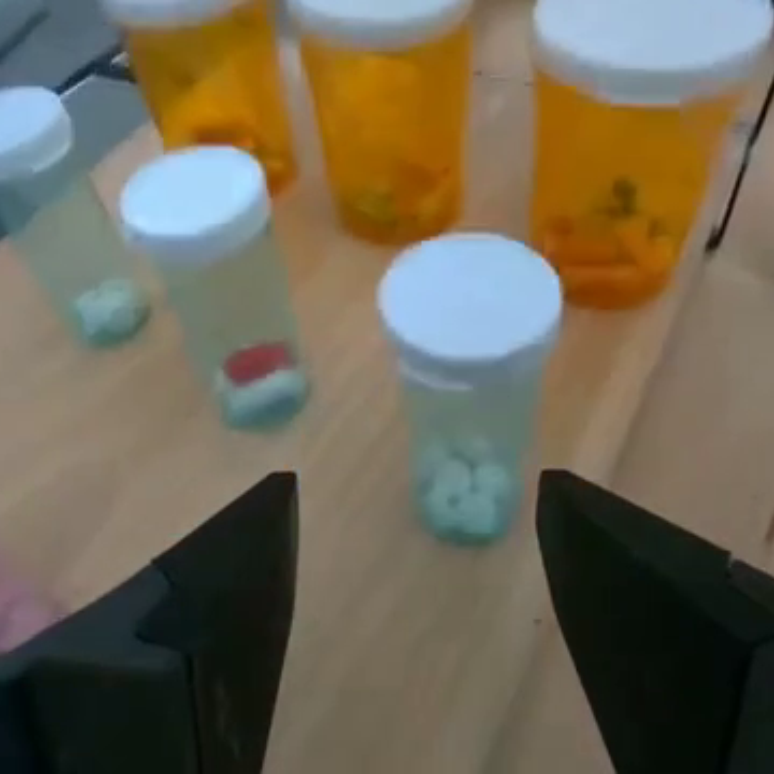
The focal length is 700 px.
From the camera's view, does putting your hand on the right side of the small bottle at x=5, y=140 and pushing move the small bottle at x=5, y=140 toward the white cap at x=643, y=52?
no

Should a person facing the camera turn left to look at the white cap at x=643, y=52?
yes

